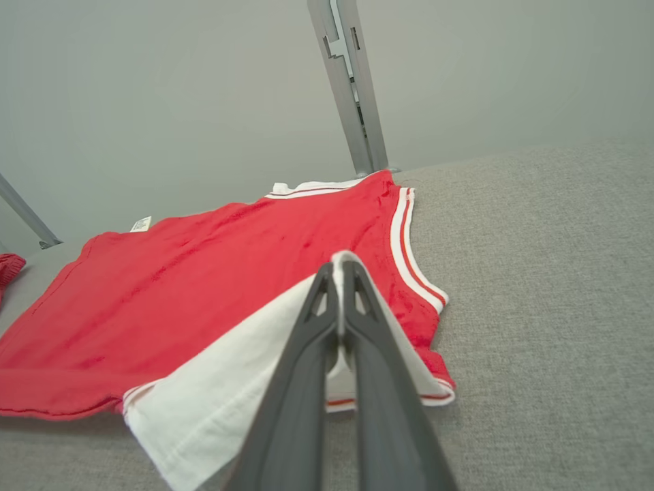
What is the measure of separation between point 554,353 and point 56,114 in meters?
1.001

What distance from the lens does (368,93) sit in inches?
24.16

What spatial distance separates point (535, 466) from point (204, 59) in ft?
2.395

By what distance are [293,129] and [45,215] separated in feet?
2.687

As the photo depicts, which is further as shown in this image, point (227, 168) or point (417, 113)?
point (227, 168)

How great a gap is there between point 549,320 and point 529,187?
5.91 inches

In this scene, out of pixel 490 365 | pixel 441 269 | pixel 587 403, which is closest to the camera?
pixel 587 403

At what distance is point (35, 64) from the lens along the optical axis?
68.5 cm

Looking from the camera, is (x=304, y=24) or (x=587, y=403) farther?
(x=304, y=24)

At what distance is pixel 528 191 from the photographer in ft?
0.933

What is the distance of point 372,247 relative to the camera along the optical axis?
27.3 centimetres

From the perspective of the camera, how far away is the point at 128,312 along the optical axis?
301mm

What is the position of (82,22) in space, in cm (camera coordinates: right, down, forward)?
(-46.8, -42.7, 62.1)

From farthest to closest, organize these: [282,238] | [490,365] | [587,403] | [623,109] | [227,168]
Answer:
[227,168] > [623,109] > [282,238] > [490,365] > [587,403]

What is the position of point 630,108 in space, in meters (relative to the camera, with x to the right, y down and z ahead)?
(0.505, -0.228, 0.535)

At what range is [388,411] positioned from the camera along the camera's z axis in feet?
0.201

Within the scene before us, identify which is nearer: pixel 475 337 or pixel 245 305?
pixel 475 337

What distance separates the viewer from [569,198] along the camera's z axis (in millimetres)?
263

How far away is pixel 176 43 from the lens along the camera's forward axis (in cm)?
61.6

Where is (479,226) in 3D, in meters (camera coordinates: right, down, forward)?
(0.121, -0.015, 0.263)

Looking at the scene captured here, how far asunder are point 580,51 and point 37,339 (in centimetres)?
80.2

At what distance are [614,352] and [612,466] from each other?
0.183 ft

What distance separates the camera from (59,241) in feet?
3.342
